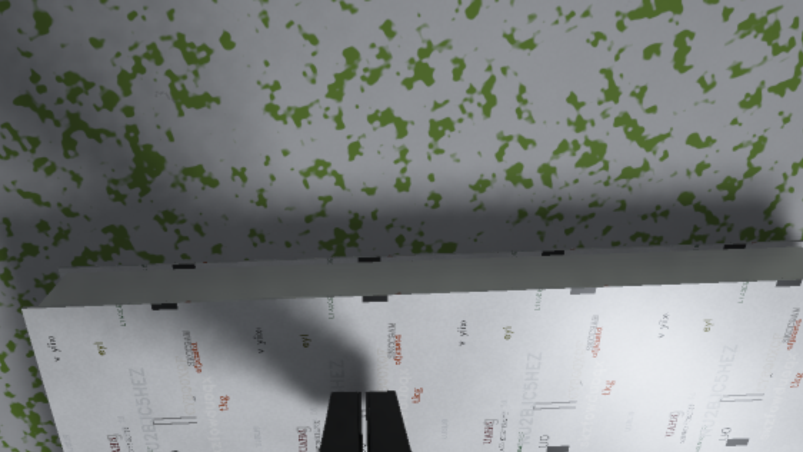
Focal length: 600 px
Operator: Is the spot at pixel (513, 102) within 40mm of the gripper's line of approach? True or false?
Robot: false
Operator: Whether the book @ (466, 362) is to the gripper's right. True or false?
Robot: true
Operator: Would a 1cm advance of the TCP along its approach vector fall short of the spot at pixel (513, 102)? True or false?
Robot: true
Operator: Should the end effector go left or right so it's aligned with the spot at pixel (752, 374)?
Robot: right
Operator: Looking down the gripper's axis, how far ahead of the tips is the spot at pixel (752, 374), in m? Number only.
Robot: 0.011
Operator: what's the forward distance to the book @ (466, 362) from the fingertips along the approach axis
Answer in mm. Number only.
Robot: 8
